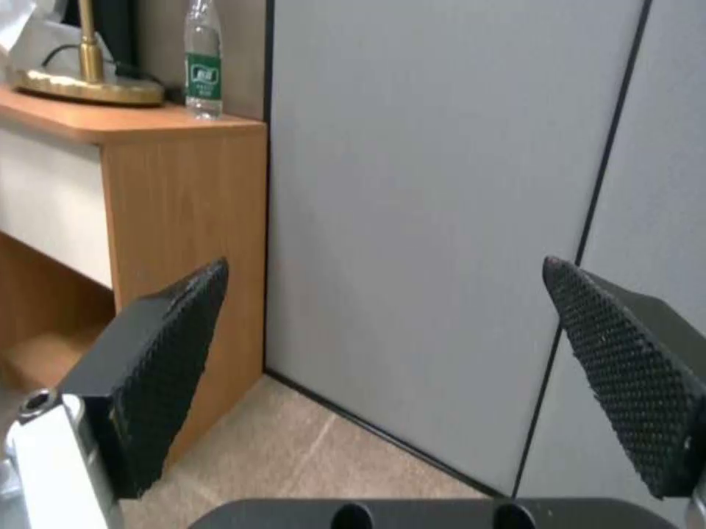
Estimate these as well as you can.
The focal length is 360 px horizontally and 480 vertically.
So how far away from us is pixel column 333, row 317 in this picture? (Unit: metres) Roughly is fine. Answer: Looks like 0.73 metres.
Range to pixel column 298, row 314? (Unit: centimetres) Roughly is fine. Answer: Somewhere near 77 centimetres.
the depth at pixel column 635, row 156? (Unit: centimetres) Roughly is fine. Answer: It's 46 centimetres away.
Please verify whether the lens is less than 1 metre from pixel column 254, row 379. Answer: yes
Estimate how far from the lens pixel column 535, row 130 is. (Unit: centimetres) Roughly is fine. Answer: The depth is 50 centimetres.
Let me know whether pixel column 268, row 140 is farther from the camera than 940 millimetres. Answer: no
